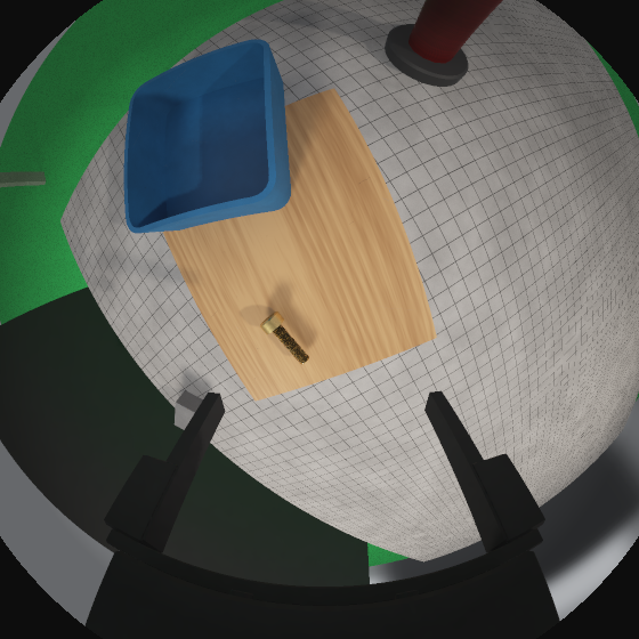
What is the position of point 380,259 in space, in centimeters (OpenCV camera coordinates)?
(5.6, -5.5, 21.3)

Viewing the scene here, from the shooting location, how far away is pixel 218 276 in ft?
0.739

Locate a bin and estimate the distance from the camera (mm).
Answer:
(208,142), 174 mm

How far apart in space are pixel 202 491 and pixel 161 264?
59.1cm

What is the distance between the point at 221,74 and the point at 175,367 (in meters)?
0.340

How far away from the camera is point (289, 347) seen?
0.230 m

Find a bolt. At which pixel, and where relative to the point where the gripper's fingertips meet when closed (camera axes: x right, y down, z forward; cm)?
(283,336), offset (-3.7, -2.6, 11.5)

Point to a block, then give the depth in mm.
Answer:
(186, 409), 258 mm

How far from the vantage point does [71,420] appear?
27.4 cm

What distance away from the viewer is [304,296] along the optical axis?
0.228 m

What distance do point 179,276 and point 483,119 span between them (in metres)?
0.374

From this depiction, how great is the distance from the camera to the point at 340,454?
30.6 centimetres

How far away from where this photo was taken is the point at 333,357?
0.250m

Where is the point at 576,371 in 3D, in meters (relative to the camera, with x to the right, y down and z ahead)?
(0.465, 0.094, 0.246)

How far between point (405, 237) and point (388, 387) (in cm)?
16.3

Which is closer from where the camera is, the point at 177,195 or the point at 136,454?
the point at 177,195

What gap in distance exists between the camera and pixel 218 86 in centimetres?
14.5

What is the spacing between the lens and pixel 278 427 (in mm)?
291
